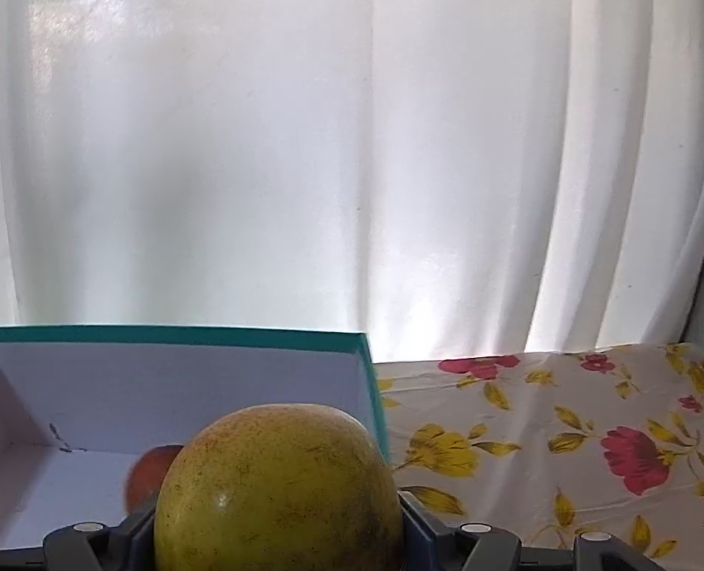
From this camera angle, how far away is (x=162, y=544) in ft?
0.306

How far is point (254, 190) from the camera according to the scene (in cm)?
44.9

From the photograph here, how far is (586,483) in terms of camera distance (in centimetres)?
37.5

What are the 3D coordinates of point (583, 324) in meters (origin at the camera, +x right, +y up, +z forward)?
(0.254, -0.035, 0.562)

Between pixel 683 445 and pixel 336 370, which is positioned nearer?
pixel 336 370

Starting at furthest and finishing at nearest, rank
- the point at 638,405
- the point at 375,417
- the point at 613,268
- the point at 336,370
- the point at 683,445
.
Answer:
the point at 613,268 → the point at 638,405 → the point at 683,445 → the point at 336,370 → the point at 375,417

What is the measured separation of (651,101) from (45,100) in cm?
54.7

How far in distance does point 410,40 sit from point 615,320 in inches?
14.89

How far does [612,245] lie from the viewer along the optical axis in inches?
20.60

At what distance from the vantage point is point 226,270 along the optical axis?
0.475 metres

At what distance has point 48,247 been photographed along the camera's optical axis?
419 mm

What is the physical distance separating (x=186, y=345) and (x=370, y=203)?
0.682 ft

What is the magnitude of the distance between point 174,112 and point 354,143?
0.482 feet

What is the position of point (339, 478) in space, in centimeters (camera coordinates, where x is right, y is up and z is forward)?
(-0.2, -3.6, 9.8)

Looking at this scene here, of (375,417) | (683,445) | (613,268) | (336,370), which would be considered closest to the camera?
(375,417)

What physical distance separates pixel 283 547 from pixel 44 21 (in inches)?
16.80

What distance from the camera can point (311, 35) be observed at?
40.4 centimetres

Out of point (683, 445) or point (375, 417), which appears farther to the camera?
point (683, 445)

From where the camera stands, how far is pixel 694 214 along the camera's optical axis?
1.720 ft

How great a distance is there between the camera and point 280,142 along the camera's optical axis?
437 mm

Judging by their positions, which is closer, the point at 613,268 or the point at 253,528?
the point at 253,528

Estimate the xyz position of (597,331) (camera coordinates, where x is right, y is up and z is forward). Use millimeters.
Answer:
(279, -42, 576)

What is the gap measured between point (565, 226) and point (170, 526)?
0.485 m
